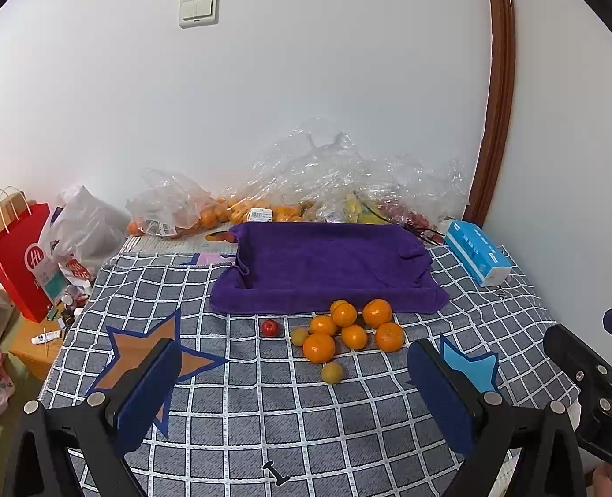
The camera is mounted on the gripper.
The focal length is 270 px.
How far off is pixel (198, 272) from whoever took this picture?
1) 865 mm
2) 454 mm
2

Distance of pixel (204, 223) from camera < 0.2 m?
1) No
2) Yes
1

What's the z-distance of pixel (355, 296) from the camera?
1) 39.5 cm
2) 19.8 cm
1

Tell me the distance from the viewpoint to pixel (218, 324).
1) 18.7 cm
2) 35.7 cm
2

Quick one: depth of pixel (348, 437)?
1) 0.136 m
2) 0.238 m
2

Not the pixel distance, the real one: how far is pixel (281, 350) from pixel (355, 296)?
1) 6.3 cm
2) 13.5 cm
2

